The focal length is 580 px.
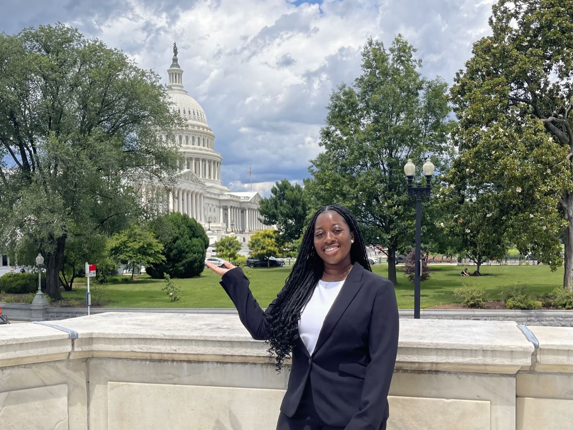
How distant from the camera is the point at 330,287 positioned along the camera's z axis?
300 cm

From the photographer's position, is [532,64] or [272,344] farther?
[532,64]

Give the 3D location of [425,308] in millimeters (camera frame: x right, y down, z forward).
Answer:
(5477, 3676, 22716)

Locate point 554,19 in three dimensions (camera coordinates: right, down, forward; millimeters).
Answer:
(11059, -8085, 23855)

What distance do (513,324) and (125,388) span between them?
261 centimetres

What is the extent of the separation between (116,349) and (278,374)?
109cm

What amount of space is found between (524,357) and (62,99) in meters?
28.4

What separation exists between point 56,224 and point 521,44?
21.7 meters

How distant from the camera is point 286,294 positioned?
10.2 feet

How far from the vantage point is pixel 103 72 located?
28223mm

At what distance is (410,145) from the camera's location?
31810mm

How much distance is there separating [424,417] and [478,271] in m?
45.6

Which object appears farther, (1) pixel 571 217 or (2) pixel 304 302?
(1) pixel 571 217

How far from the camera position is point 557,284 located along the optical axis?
33.1 metres

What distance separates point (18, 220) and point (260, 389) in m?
24.7

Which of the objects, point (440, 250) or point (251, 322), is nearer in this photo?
point (251, 322)

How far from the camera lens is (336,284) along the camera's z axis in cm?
300

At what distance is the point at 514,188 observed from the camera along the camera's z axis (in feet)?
74.4

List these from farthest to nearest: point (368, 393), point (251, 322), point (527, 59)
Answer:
point (527, 59) → point (251, 322) → point (368, 393)

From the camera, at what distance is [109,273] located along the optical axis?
4229 cm

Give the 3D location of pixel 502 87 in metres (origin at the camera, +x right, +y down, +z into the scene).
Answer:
(8.95, -5.26, 23.90)

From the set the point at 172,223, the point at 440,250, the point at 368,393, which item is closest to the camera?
the point at 368,393

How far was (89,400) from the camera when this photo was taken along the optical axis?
12.8ft
